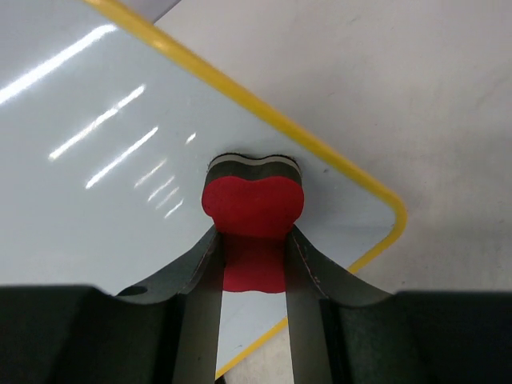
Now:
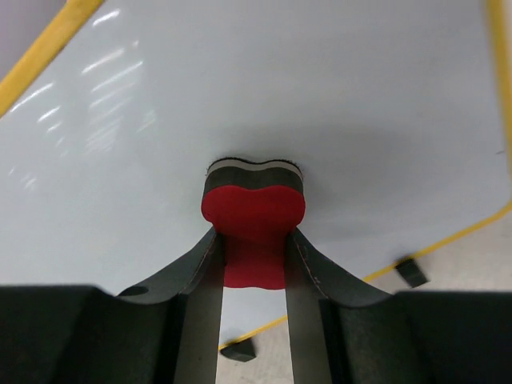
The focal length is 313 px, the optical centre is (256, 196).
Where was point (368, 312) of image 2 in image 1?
on the gripper
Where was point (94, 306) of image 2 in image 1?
on the gripper
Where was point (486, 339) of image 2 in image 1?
on the gripper
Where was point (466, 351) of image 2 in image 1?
on the gripper
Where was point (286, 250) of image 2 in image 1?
on the gripper
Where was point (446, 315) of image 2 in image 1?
on the gripper
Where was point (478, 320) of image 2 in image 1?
on the gripper
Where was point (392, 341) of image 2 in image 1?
on the gripper
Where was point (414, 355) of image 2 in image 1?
on the gripper
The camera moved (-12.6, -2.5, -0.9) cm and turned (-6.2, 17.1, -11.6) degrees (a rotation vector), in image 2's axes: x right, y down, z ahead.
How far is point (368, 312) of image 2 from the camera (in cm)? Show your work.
Match in image 1: it moves with the camera, so can't triangulate
Depth by eye: about 3.3 cm
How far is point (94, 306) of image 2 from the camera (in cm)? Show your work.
Match in image 1: it moves with the camera, so can't triangulate
Depth by eye: about 3.5 cm
